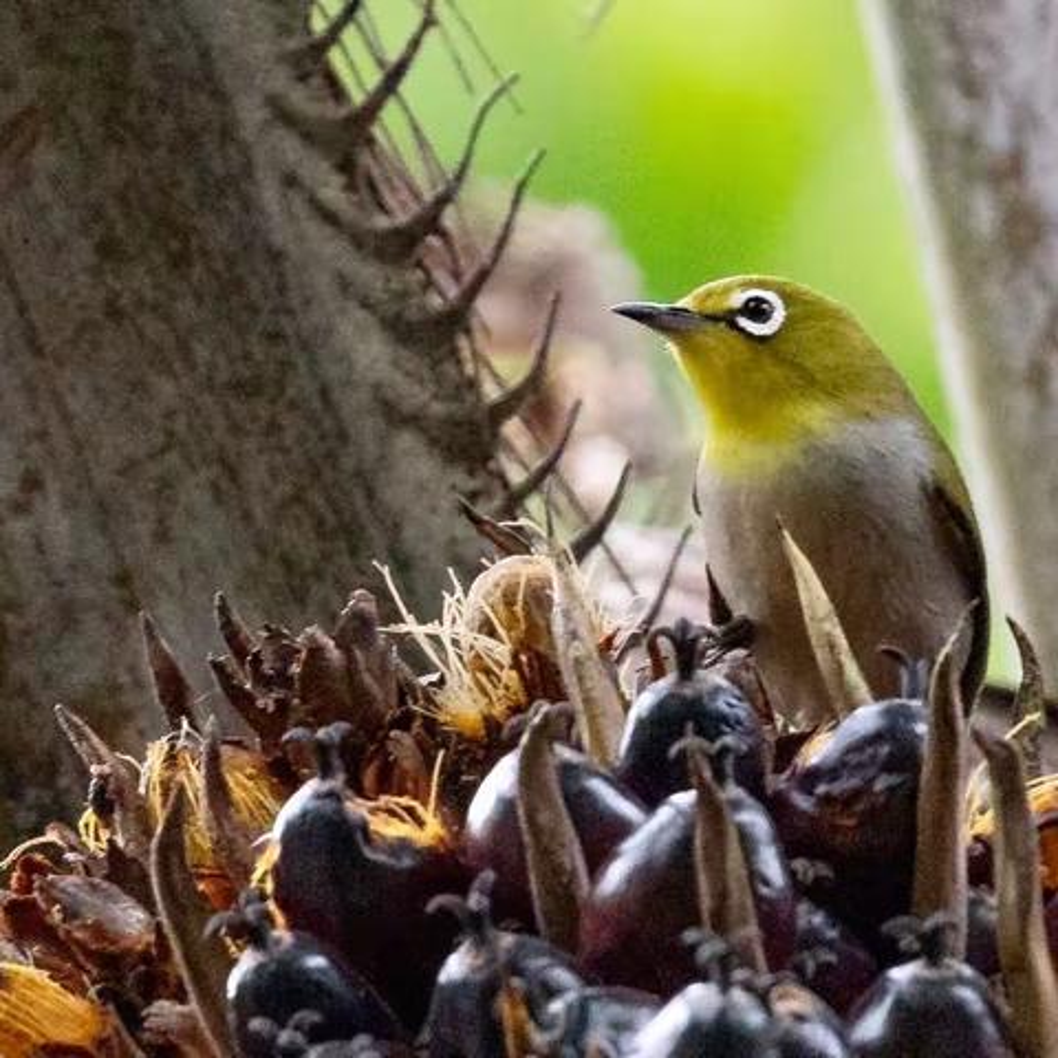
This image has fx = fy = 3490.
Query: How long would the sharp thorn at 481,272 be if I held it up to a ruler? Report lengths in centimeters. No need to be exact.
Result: about 3 centimeters
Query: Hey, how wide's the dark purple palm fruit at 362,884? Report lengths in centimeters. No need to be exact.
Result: about 2 centimeters
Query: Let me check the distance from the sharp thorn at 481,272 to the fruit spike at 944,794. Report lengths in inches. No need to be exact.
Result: about 6 inches
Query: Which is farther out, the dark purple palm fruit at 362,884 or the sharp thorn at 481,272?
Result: the sharp thorn
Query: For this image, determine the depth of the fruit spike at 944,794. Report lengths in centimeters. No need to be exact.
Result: about 38 centimeters
